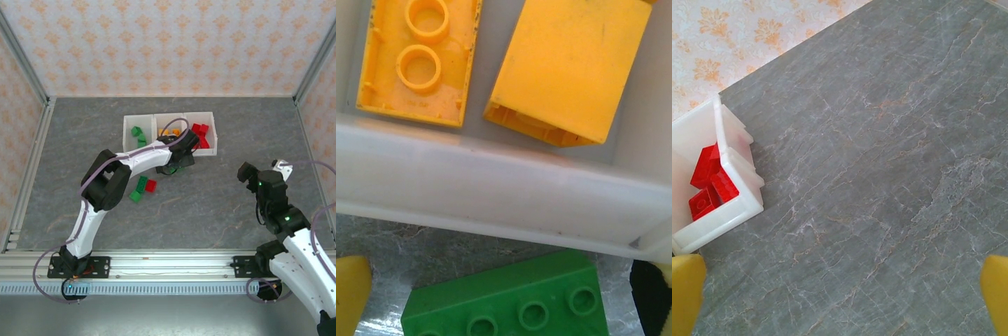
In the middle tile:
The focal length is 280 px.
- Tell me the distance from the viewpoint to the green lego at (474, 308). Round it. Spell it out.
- Eight centimetres.
